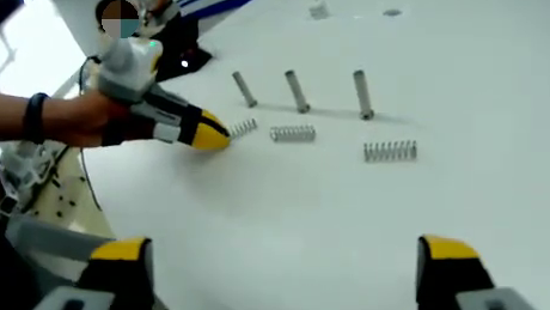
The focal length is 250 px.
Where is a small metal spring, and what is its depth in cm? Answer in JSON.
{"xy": [280, 132], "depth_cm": 29.3}
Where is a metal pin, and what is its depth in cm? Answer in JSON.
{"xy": [291, 77], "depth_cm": 28.6}
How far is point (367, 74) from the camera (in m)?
0.329
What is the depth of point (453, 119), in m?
0.222
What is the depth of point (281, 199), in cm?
23.3
